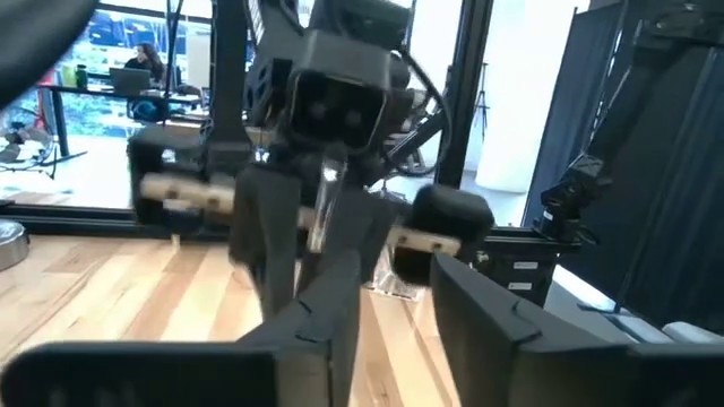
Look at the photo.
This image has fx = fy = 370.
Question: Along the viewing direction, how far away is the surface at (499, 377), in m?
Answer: 0.065 m from the camera.

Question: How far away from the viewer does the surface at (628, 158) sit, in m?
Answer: It's roughly 2.049 m from the lens.

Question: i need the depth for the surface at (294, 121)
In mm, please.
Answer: Roughly 172 mm from the viewpoint.

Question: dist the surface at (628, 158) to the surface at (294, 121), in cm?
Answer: I'd say 242.8 cm.

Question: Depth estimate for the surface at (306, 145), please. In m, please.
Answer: 0.177 m or so.

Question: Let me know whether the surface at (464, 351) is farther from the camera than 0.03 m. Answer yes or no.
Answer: yes

